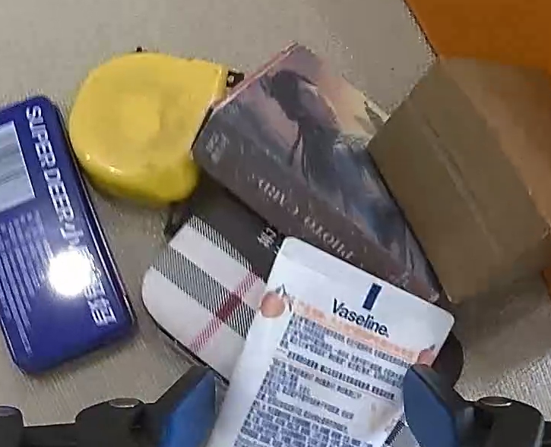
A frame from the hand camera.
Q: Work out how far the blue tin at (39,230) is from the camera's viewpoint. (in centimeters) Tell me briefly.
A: Around 16.7cm.
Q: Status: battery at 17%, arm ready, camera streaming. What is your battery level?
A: My battery is at 17%.
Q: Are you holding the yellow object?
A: No, I'm not holding it
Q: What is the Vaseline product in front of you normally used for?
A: Skin care
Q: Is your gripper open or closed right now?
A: Open
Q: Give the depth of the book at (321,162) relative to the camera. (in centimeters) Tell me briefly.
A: Close to 17.4cm.
